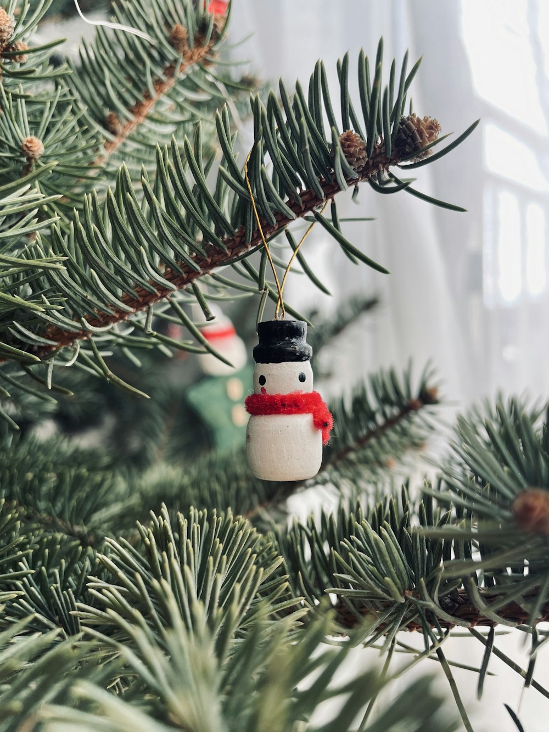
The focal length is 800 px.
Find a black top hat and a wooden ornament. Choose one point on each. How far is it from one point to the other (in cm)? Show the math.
Black top hat: pixel (282, 342), depth ≈ 20.0 cm
Wooden ornament: pixel (284, 406), depth ≈ 20.1 cm
Difference across the image ≈ 1.6 cm
Depth difference = 20.1 - 20.0 = 0.1 cm
Total distance = sqrt(difference across the image^2 + depth difference^2) = sqrt(1.6^2 + 0.1^2) = 1.6 cm
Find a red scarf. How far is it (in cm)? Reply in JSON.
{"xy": [293, 408], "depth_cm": 20.1}
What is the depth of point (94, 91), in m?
0.224
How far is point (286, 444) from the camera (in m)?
0.199
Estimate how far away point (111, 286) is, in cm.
18.7
